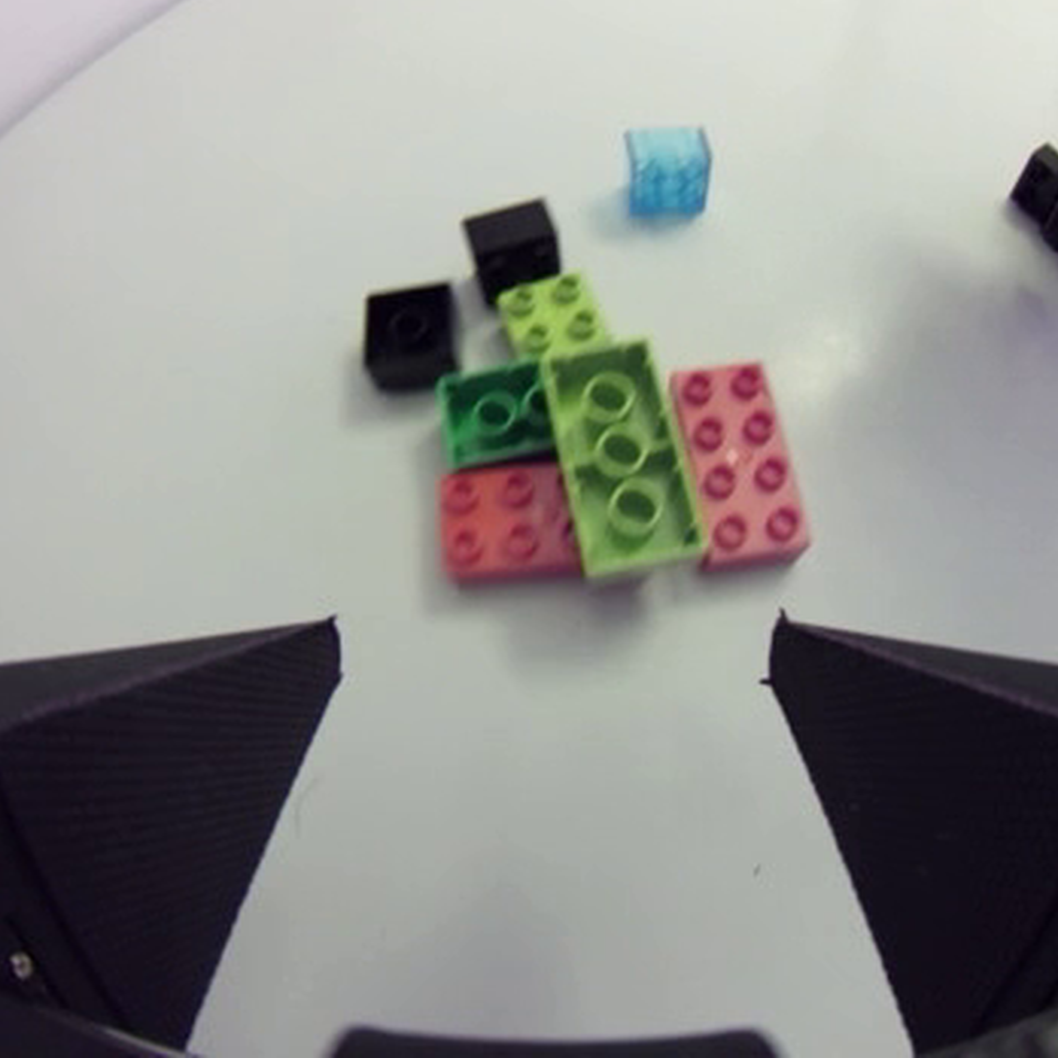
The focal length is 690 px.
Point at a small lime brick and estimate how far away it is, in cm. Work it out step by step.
Location: (554, 311)
Edge pixels: (506, 331), (593, 304)
Size in the image = √((593 - 506)² + (331 - 304)²) = 91 px
Physical size ≈ 3.0 cm
Depth = focal length × physical size / size in the image = 690 × 3.0 / 91 = 22.7 cm
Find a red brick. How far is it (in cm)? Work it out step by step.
Location: (509, 524)
Edge pixels: (498, 469), (512, 581)
Size in the image = √((512 - 498)² + (581 - 469)²) = 113 px
Physical size ≈ 3.3 cm
Depth = focal length × physical size / size in the image = 690 × 3.3 / 113 = 20.2 cm
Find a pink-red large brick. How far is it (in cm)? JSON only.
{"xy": [740, 463], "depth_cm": 20.0}
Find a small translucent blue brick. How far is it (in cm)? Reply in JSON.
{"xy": [667, 171], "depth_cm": 24.6}
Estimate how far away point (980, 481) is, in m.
0.210
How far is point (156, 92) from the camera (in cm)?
35.8
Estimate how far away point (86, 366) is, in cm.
26.6
